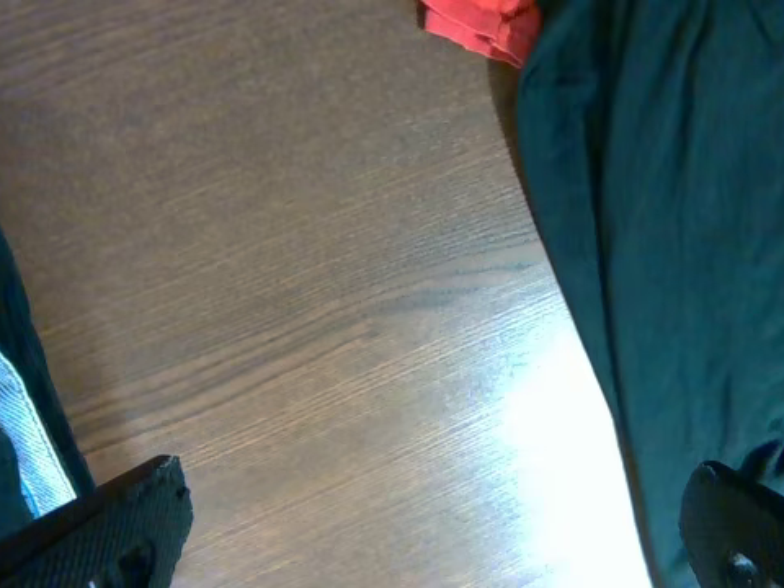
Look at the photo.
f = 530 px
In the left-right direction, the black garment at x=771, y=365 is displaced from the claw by 214 millimetres to the right.
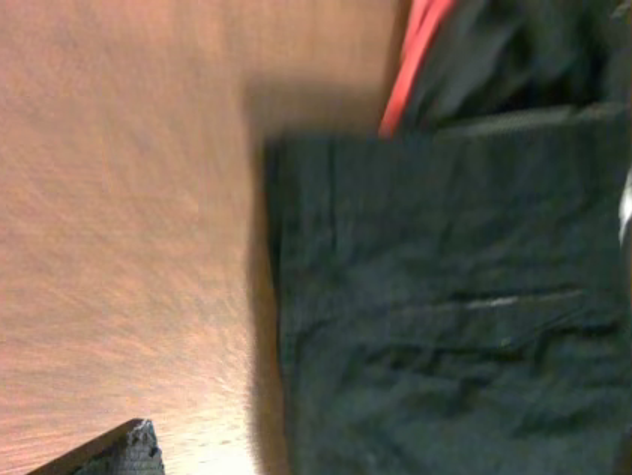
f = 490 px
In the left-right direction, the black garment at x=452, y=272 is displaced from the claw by 38 millimetres to the right.
